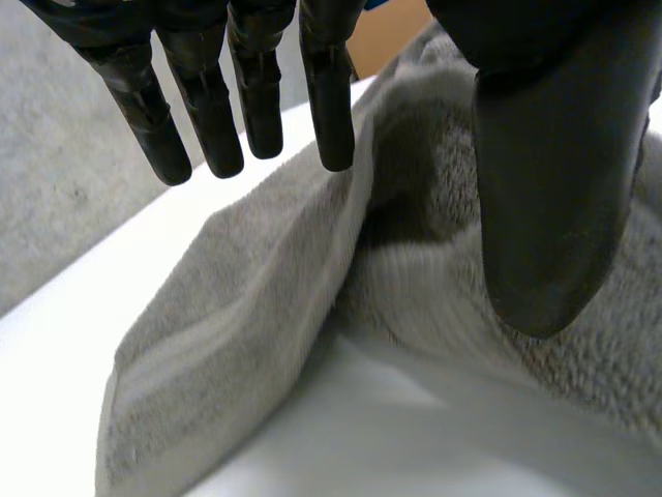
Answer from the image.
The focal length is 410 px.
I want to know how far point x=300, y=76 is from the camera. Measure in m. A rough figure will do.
Approx. 1.08 m

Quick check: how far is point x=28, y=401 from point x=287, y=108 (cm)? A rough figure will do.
Approx. 87 cm

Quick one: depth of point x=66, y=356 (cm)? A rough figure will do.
Approx. 36 cm

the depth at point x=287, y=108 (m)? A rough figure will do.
Approx. 1.03 m

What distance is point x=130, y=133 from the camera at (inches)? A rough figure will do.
Approx. 27 in

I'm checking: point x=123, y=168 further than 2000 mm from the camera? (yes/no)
No

